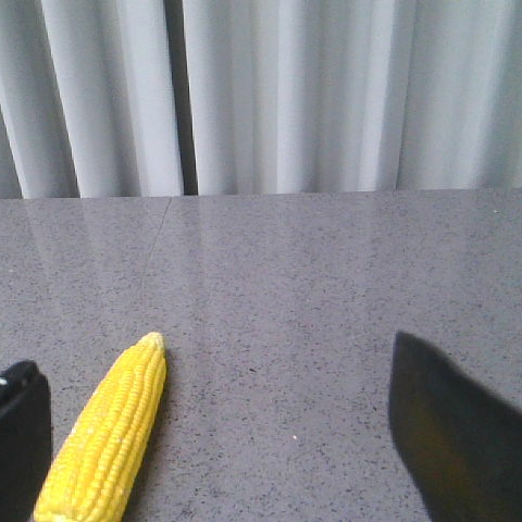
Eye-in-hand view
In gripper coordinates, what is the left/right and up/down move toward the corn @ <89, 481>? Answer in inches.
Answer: left: 3 in / down: 7 in
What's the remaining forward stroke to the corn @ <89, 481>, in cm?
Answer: 15 cm
